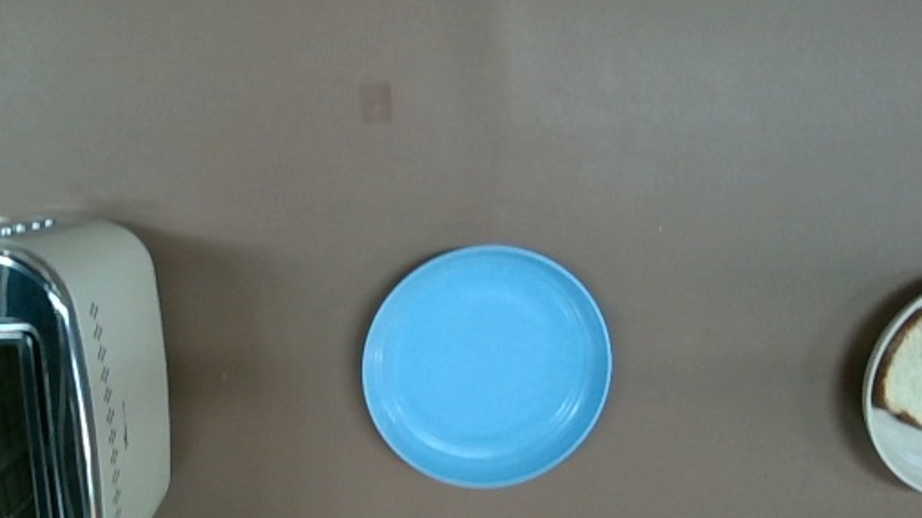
Input: A vertical line starts at the photo's centre and slides sideways. To cross the toaster before reaching a side edge, which way should it slide, right or left?
A) left
B) right
Output: A)
Input: Which side edge of the frame is the toaster farthest from: right or left?
A) left
B) right
Output: B)
